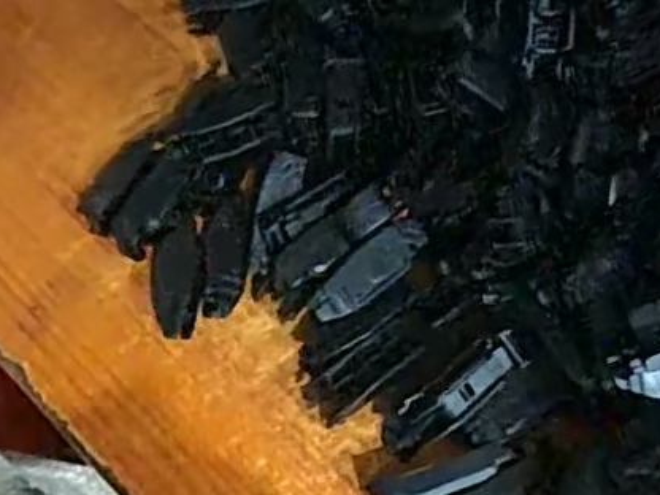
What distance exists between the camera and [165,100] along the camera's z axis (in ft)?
1.308

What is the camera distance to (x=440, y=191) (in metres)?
0.324

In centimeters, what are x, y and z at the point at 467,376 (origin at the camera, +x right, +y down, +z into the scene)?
(4.7, 4.5, 30.7)

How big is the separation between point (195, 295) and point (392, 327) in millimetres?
80

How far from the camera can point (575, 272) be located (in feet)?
1.003

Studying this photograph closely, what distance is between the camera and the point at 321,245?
327 mm

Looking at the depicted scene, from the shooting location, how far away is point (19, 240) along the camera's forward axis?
0.367 meters

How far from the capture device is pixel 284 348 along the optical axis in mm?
342

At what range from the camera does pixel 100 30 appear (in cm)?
42.1

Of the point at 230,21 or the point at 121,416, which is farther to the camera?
the point at 230,21

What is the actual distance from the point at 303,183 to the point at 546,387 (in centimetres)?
12.0

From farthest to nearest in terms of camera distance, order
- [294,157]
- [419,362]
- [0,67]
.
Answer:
1. [0,67]
2. [294,157]
3. [419,362]

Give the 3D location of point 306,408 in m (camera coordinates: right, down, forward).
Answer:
(-0.009, 0.060, 0.327)

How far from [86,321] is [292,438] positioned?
0.096 m

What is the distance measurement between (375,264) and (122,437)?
0.112 meters

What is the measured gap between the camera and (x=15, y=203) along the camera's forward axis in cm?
37.3

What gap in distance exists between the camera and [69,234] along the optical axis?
1.202 ft

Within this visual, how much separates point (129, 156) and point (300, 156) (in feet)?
0.264

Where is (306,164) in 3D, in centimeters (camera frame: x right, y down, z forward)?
(-0.9, -3.3, 35.0)

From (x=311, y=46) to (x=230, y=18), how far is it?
54mm

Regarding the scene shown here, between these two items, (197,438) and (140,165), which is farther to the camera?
(140,165)

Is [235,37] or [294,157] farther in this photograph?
[235,37]

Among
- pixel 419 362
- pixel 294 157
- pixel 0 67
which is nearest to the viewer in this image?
pixel 419 362
